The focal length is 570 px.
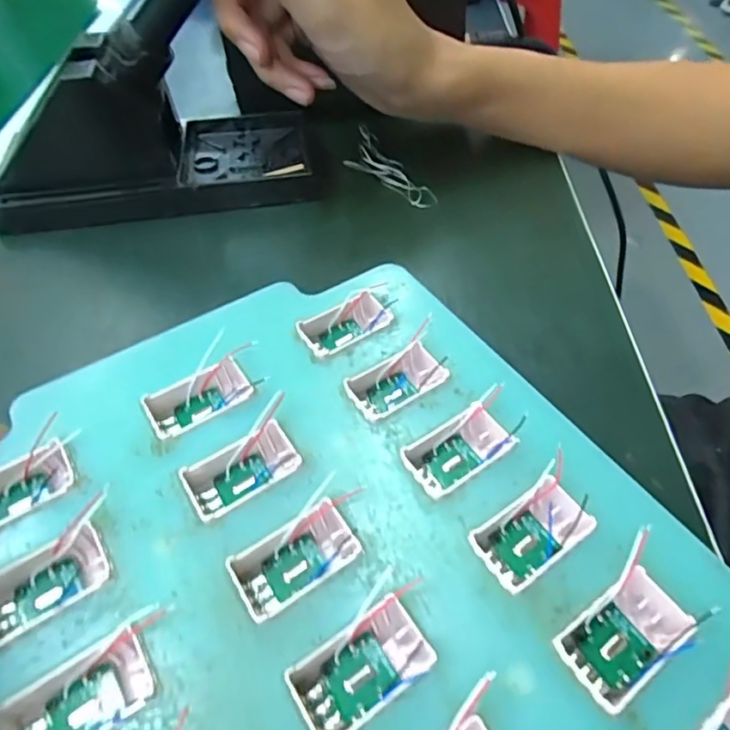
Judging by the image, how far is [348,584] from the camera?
0.149 m

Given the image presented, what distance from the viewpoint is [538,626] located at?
13.8 centimetres

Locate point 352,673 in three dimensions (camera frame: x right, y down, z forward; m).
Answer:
(-0.002, 0.075, 0.143)

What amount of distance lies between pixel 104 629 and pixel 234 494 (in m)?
0.046

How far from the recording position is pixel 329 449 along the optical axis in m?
0.174

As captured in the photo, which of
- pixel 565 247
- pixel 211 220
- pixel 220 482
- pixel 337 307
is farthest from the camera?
pixel 211 220

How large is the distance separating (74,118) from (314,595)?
0.818 feet

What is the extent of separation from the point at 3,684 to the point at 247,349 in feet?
0.345

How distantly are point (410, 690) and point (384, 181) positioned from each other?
0.822 feet

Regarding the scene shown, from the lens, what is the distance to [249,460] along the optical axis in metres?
0.182

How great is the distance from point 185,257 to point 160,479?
0.154 m

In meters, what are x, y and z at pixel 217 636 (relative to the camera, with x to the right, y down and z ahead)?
(-0.034, 0.065, 0.142)

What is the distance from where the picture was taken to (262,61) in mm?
268

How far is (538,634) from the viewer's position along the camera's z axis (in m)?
0.137

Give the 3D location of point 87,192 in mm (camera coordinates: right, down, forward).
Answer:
(-136, -86, 294)

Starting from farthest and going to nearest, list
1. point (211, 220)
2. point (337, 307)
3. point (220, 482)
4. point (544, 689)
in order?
point (211, 220)
point (337, 307)
point (220, 482)
point (544, 689)

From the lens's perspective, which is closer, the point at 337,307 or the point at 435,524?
the point at 435,524

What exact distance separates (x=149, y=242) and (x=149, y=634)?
20.9cm

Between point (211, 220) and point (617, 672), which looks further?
point (211, 220)

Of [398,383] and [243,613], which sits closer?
[243,613]

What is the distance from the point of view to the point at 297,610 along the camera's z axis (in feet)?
0.479

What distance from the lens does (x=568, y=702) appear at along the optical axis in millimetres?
127

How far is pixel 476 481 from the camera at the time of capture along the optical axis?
6.44 inches
